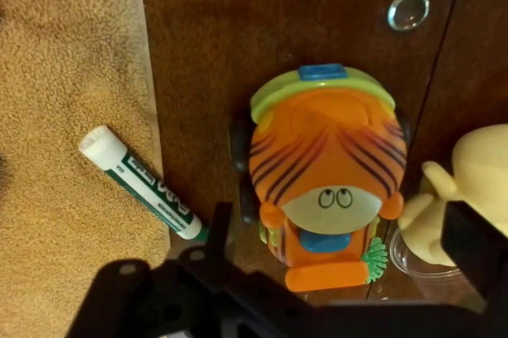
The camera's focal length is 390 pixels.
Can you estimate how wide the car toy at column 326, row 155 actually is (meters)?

about 0.071m

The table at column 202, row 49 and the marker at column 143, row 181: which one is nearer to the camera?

the table

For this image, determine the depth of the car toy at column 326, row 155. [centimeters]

about 17.0cm

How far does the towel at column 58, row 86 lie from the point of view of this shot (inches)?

about 7.7in

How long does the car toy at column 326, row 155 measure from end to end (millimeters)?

about 125mm

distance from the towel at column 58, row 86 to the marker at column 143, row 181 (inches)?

about 2.6in

